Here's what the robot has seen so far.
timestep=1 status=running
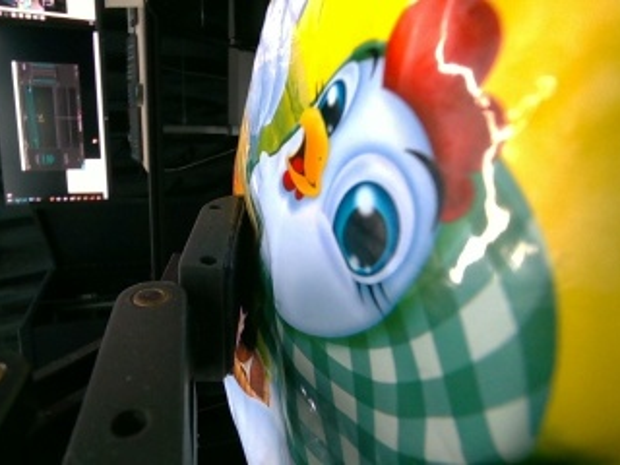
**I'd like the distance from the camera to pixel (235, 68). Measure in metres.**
That's 1.61 metres.

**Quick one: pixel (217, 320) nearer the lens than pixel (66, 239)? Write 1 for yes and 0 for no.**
1

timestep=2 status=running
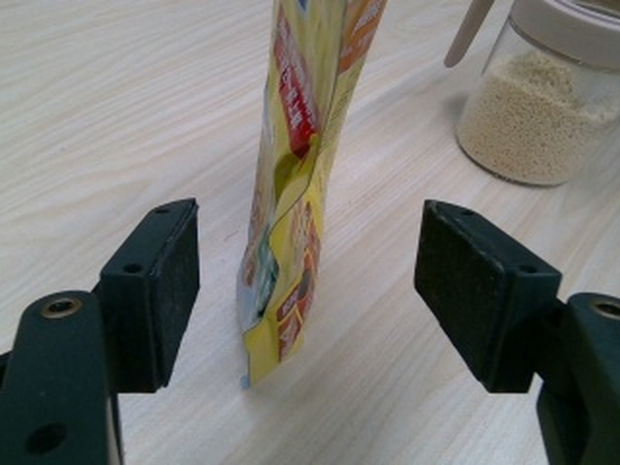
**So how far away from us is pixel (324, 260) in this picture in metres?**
I'd estimate 0.20 metres.

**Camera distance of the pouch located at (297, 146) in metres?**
0.08 metres, roughly.

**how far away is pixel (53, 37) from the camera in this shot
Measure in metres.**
I'd estimate 0.30 metres.

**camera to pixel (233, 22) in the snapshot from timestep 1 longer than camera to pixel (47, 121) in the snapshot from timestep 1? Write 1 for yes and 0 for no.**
0

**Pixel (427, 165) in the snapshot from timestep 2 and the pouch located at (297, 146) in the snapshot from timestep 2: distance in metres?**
Around 0.20 metres, point to point.

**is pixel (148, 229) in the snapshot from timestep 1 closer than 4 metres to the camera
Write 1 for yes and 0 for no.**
1

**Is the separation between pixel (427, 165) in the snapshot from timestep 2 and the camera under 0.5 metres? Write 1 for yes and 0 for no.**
1

